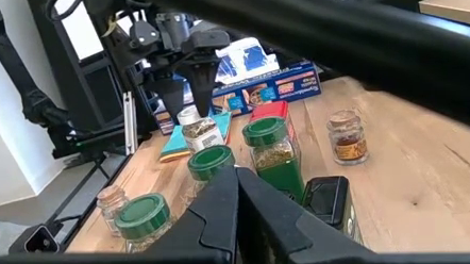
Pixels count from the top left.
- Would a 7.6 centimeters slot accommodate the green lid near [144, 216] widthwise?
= Yes
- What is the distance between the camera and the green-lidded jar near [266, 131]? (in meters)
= 0.335
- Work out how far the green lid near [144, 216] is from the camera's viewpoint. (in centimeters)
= 27.6
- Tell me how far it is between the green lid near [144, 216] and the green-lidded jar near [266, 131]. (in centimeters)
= 14.0
